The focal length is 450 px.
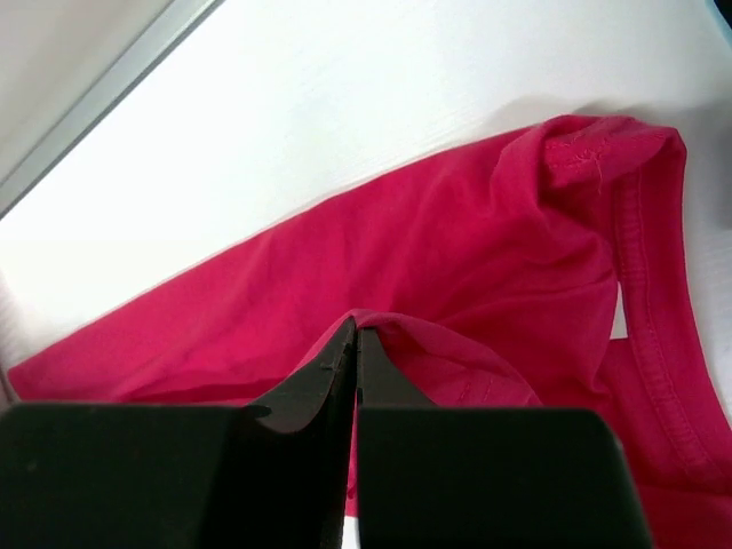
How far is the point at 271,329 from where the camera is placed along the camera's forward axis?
29.2cm

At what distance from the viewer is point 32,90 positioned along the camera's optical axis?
1.076 feet

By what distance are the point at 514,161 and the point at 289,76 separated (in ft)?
0.474

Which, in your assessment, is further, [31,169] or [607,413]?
[31,169]

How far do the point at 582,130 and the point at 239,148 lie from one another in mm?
202

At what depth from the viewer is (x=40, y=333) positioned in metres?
0.453

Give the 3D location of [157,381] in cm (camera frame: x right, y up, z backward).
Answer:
(-17.9, -9.0, -36.4)

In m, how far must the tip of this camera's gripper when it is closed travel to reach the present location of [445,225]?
0.092

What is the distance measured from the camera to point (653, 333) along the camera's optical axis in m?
0.191

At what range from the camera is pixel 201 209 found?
0.310 meters

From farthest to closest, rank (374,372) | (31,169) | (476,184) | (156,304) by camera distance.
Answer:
(31,169)
(156,304)
(476,184)
(374,372)

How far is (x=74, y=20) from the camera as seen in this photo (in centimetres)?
27.6

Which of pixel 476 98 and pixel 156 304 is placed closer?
pixel 476 98

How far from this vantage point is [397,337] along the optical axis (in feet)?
0.467

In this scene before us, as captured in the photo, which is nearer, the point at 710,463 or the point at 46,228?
the point at 710,463

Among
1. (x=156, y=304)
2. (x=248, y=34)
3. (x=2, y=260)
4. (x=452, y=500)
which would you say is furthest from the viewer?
(x=2, y=260)

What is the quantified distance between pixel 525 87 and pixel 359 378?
0.165m

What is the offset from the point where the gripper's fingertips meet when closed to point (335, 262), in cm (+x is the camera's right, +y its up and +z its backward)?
(-1.7, 2.4, -10.9)

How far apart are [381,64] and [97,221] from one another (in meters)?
0.281

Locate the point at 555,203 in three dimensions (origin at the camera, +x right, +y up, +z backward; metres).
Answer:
(0.074, 0.028, -0.186)

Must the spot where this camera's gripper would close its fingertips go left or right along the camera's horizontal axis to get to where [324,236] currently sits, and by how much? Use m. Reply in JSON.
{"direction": "left", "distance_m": 0.024}

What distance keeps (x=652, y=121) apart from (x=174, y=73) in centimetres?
28.4

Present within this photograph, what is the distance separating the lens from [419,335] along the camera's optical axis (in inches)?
5.75

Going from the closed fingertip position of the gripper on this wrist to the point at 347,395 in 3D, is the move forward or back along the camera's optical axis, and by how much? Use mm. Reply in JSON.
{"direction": "back", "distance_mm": 64}

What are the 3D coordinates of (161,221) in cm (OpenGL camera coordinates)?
(-16.0, 3.7, -33.2)

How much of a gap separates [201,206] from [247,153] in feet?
0.184

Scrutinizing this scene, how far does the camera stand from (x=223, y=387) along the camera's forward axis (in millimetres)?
326
